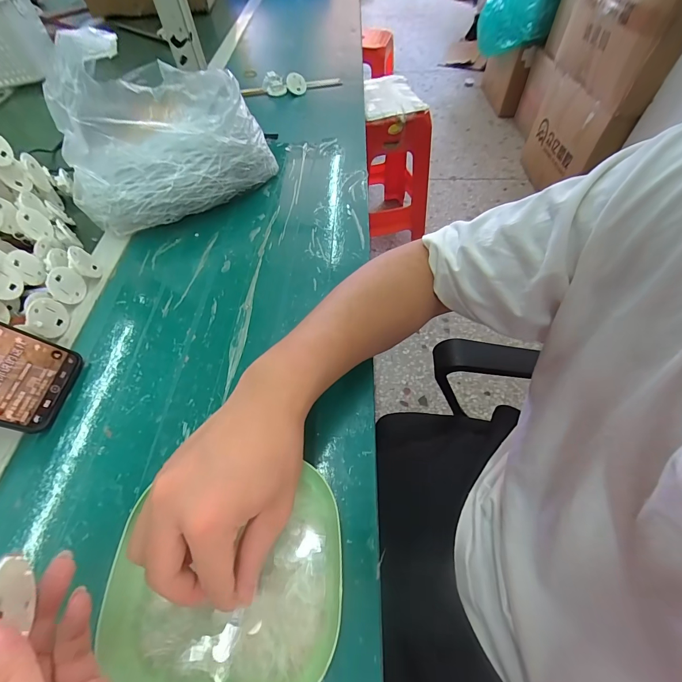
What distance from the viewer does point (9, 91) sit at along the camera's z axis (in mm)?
759

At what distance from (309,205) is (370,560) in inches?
16.46

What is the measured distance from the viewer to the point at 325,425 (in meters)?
0.295

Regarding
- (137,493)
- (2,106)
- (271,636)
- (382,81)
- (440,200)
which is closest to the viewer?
(271,636)

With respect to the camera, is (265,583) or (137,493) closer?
(265,583)

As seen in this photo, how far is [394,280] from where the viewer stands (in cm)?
30.0

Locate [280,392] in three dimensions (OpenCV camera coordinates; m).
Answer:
(-0.039, 0.033, 0.221)

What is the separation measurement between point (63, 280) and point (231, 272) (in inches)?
6.77

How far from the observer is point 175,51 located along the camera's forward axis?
0.645m

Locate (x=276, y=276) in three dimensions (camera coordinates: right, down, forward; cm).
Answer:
(-7.5, -7.6, 39.7)

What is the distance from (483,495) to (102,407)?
1.365ft

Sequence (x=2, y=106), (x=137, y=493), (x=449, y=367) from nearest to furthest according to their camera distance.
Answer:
(x=137, y=493), (x=449, y=367), (x=2, y=106)

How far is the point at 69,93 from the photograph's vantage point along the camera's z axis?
0.335 meters

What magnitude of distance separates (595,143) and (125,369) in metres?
1.991

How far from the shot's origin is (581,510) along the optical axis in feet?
0.918

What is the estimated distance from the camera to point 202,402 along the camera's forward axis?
0.307 meters

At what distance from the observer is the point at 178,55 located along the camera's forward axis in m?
0.650

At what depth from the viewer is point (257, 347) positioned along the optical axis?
33.9cm

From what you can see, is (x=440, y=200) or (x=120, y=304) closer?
(x=120, y=304)

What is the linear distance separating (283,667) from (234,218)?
0.454 meters

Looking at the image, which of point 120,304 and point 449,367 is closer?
point 120,304

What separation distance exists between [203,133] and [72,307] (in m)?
0.248

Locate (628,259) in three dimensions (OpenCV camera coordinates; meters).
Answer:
(0.180, -0.051, 0.213)
